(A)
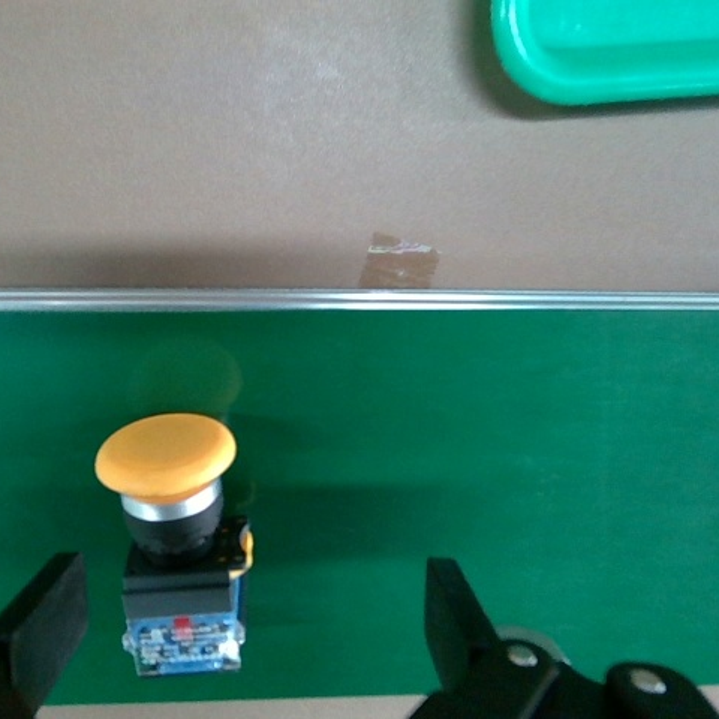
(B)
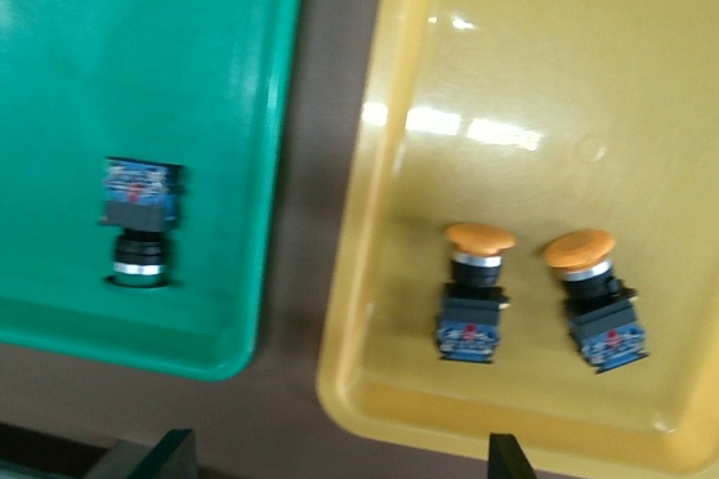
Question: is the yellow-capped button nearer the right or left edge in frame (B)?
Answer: right

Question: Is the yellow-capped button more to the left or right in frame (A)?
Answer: left

